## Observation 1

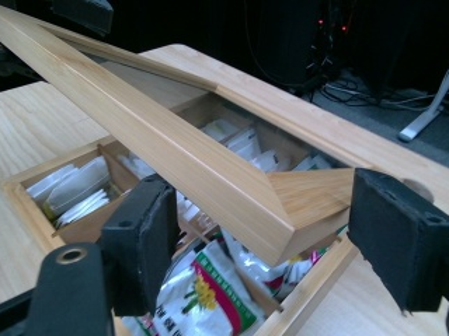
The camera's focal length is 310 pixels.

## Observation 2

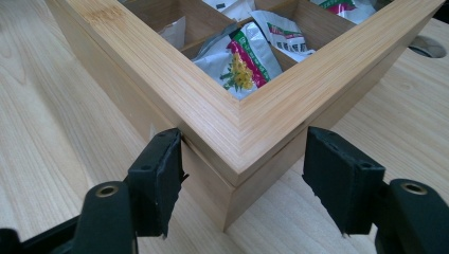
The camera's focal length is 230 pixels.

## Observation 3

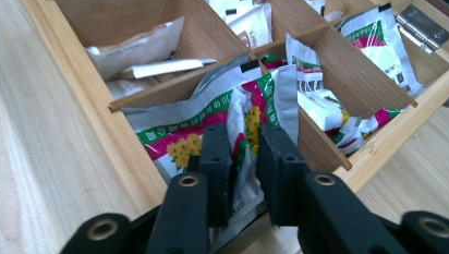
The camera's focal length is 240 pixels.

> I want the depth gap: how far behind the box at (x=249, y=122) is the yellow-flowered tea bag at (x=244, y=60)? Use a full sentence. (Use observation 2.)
The camera's distance to the yellow-flowered tea bag at (x=244, y=60) is greater than its distance to the box at (x=249, y=122) by 0.048 metres.
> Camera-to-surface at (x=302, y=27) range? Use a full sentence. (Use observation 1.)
The camera is separated from the surface at (x=302, y=27) by 1.457 metres.
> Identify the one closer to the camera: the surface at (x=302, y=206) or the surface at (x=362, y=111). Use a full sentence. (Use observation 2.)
From the camera's viewpoint, the closer of the surface at (x=302, y=206) and the surface at (x=362, y=111) is the surface at (x=302, y=206).
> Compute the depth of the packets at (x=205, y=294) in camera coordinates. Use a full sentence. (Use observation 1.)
The depth of the packets at (x=205, y=294) is 0.189 metres.
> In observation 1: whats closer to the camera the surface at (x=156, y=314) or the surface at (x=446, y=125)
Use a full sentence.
Out of the surface at (x=156, y=314) and the surface at (x=446, y=125), closest to the camera is the surface at (x=156, y=314).
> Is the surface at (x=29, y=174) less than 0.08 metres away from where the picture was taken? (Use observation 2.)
No
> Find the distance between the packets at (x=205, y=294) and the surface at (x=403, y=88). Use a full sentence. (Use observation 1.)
The surface at (x=403, y=88) lies at a distance from the packets at (x=205, y=294) of about 2.177 metres.
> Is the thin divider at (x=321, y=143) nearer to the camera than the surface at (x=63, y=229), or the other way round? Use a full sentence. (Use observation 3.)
Comparing how far the surface at (x=63, y=229) and the thin divider at (x=321, y=143) are from the camera, the nearer is the thin divider at (x=321, y=143).
